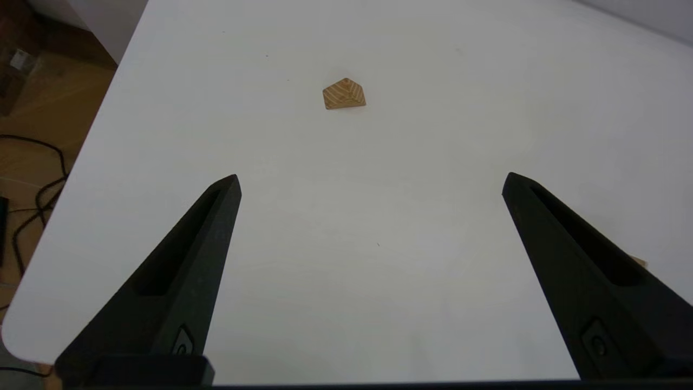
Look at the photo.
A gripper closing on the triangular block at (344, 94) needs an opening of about 3.2 centimetres.
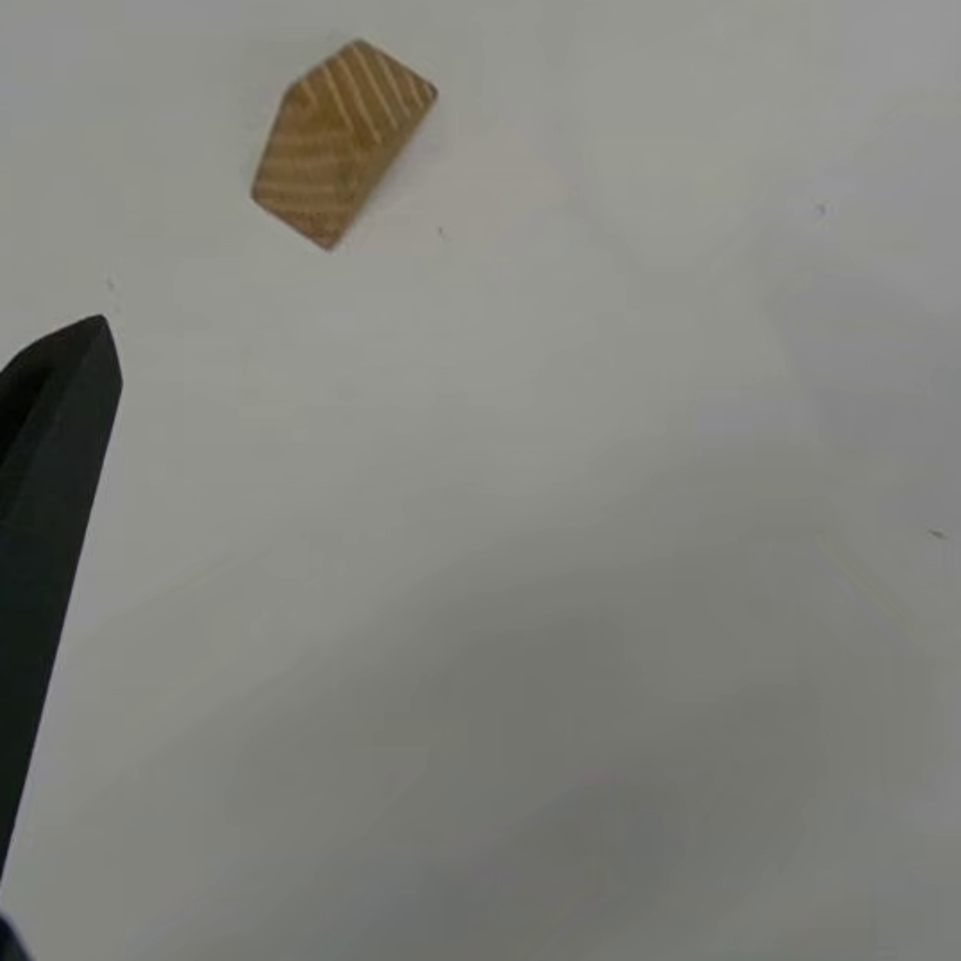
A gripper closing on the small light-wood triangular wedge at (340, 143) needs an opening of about 2.9 centimetres.
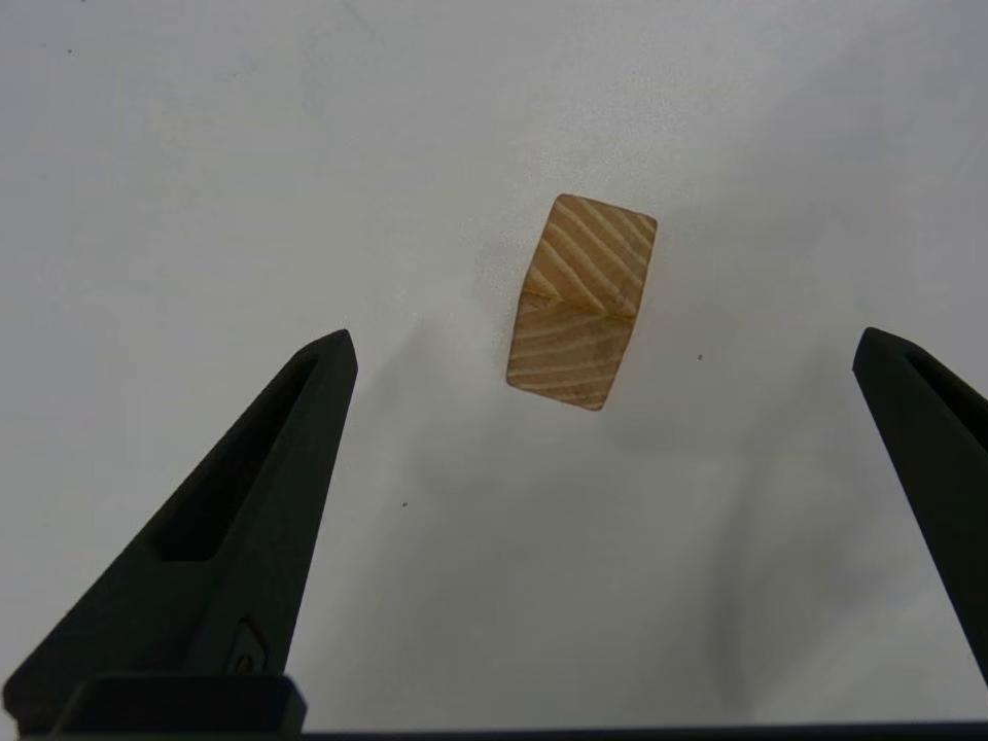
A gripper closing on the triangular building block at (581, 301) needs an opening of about 2.4 centimetres.
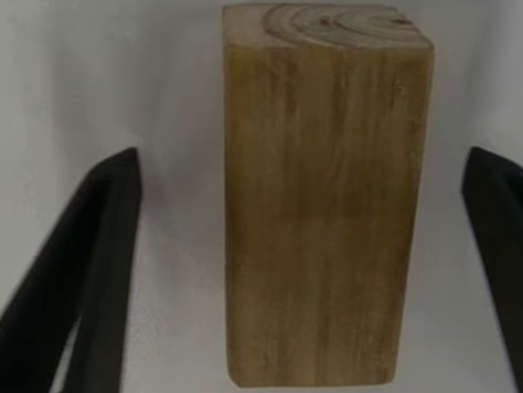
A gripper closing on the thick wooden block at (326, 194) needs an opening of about 3.0 centimetres.
